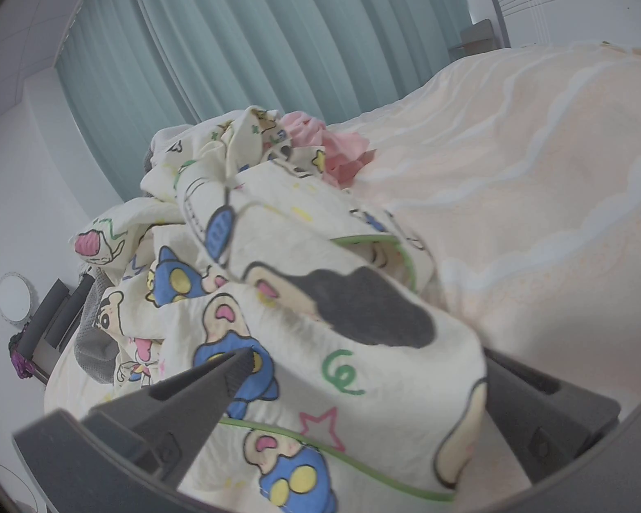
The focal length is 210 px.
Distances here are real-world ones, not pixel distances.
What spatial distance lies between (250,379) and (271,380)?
0.011m

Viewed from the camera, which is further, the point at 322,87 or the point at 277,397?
the point at 322,87

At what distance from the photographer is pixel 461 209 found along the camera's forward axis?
115 millimetres

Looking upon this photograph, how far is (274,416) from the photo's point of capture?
0.078 meters

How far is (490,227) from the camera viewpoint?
94 millimetres

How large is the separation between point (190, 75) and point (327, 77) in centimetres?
88.1

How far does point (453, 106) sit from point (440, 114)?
27 millimetres

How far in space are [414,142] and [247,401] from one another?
0.295 m

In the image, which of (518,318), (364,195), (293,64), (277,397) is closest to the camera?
(518,318)

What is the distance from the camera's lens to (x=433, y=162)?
0.169m

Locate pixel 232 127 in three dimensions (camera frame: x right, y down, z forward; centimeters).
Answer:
(-7.5, -10.4, 15.1)

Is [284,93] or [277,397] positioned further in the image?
[284,93]

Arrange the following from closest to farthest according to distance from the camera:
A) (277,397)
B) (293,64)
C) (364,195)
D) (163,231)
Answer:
(277,397) < (163,231) < (364,195) < (293,64)

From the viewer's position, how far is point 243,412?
0.081 m

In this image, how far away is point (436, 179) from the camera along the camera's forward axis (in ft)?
0.493

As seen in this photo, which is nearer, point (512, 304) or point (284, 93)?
point (512, 304)

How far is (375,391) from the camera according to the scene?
0.067 m

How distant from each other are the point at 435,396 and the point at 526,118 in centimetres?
18.5

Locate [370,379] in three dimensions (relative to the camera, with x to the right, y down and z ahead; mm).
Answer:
(17, 45, 70)

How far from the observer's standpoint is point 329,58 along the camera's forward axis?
2.653ft

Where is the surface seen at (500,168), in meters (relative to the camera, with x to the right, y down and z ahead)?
(0.129, -0.063, 0.113)

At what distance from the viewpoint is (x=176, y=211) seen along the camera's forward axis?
11.5 cm

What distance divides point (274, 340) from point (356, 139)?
0.248 metres
